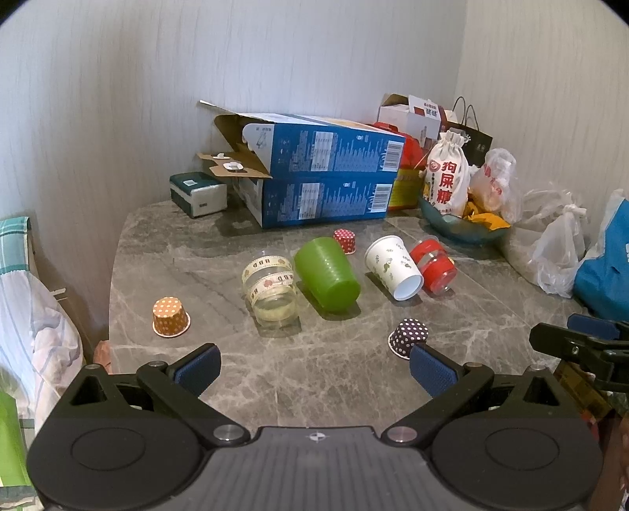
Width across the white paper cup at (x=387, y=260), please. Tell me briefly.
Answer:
Somewhere near 5.6 cm.
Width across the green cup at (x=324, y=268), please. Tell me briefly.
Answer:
Somewhere near 6.3 cm.
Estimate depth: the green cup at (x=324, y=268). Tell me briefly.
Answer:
36.7 cm or so.
